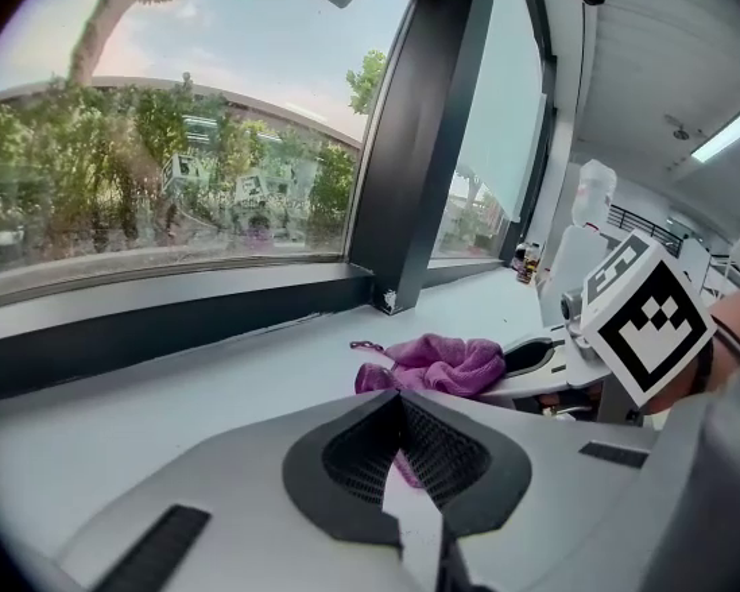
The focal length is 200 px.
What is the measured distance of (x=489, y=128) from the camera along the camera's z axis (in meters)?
0.548

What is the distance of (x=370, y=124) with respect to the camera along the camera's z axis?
0.895 feet

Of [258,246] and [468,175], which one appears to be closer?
[258,246]

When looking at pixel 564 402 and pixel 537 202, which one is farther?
pixel 537 202

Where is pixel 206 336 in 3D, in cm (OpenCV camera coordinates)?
(-15.8, 3.9, 17.2)

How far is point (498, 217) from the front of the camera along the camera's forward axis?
1052 millimetres

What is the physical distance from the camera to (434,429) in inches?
2.76

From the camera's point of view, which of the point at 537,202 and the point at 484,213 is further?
the point at 537,202

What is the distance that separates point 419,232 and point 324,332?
0.606ft

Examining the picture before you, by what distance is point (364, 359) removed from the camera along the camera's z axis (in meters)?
0.216

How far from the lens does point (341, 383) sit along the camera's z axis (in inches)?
7.10

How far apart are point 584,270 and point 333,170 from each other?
59.72 inches

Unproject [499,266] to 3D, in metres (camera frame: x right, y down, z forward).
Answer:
(0.932, -0.216, 1.292)

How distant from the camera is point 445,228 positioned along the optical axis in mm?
614

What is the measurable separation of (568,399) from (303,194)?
0.369 meters

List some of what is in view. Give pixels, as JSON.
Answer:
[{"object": "cloth", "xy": [434, 364]}]

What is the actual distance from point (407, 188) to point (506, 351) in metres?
0.234

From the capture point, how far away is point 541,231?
181.2 centimetres
